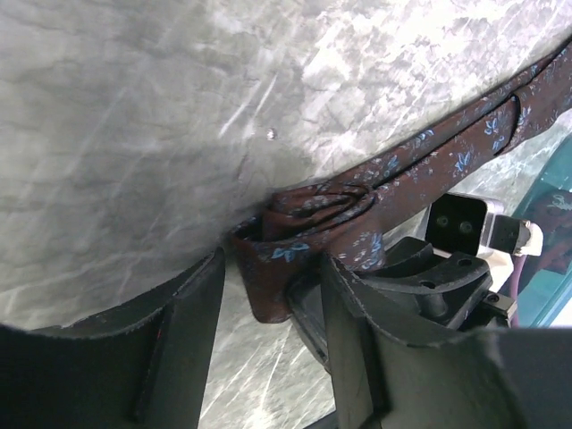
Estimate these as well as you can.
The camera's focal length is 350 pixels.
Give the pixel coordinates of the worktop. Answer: (135, 107)
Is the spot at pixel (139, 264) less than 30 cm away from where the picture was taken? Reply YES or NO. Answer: YES
